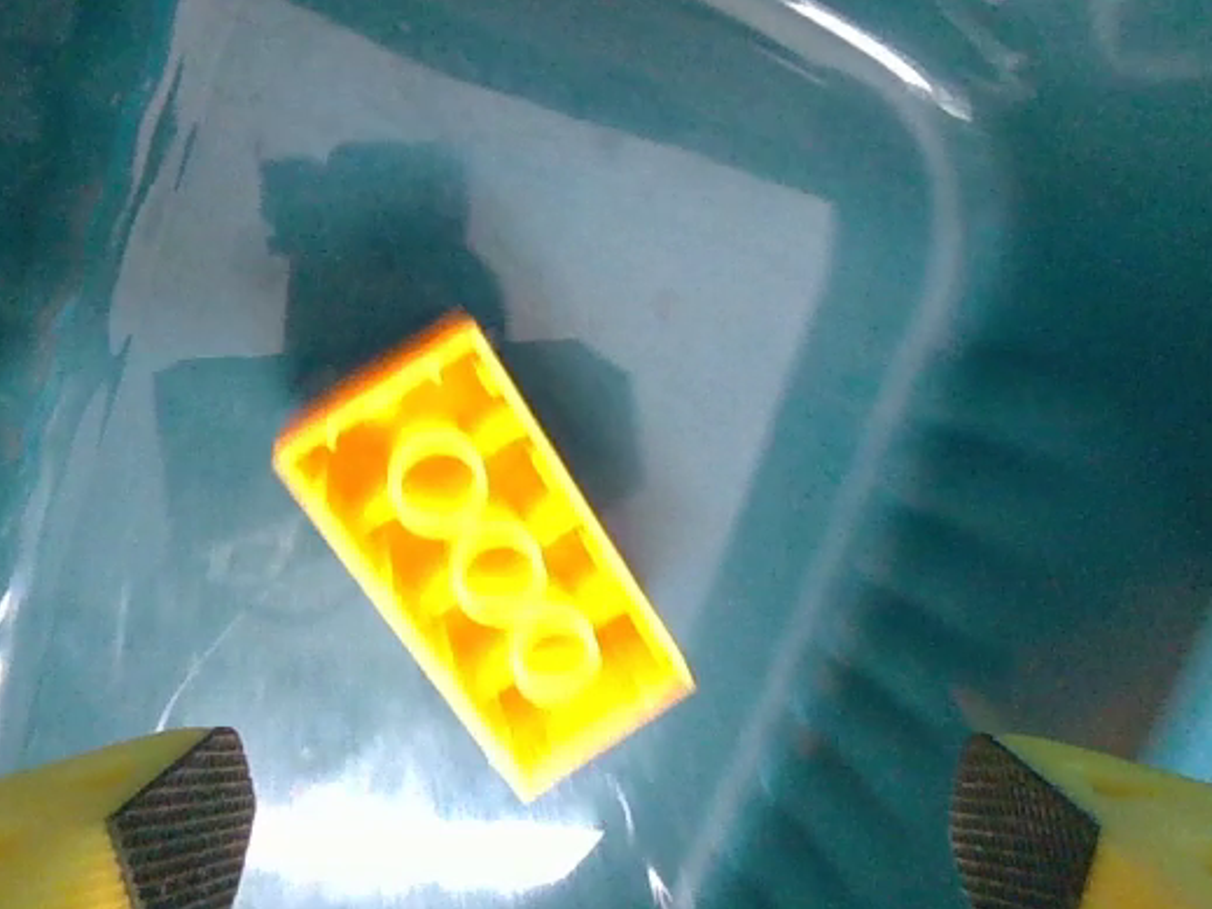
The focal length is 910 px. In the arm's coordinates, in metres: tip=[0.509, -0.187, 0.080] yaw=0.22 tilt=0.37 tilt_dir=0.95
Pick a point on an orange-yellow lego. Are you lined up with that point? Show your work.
Orange-yellow lego: pixel (426, 470)
Spot straight below the gripper: (522, 615)
Offset right in the image ≈ -0.012 m
Offset up in the image ≈ 0.022 m
Image right, in the arm's axes = (cos(yaw), sin(yaw)) = (cos(0.22), sin(0.22)) = (0.976, 0.218)
Image up, in the arm's axes = (-sin(yaw), cos(yaw)) = (-0.218, 0.976)
Move = offset right · image right + offset up · image up = -0.012 · (0.976, 0.218) + 0.022 · (-0.218, 0.976) = (-0.017, 0.019) m
Target = tip + move = (0.509, -0.187) + (-0.017, 0.019) = (0.492, -0.168) m
Distance to move = √((-0.017)² + 0.019²) = 0.025 m
Lined up (within 0.02 m)? 0.025 ≥ 0.02, so no
